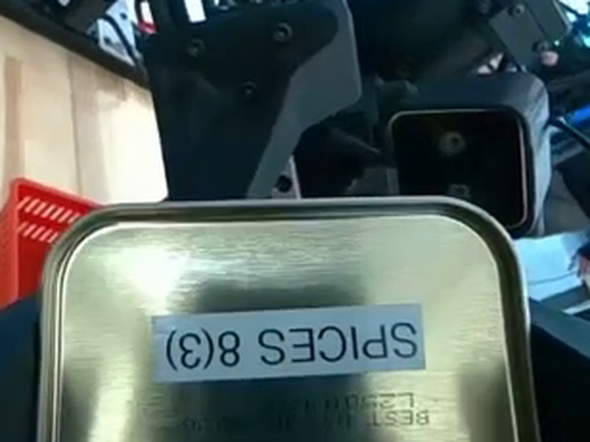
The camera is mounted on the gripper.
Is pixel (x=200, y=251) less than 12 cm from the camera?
Yes.
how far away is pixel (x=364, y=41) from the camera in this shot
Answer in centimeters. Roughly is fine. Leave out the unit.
26
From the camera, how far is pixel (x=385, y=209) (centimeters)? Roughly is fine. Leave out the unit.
9
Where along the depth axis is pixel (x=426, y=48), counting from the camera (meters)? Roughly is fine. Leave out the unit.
0.25
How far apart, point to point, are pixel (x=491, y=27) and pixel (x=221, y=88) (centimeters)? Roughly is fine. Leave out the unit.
13
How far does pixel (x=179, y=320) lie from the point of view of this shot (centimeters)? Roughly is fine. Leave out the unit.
8
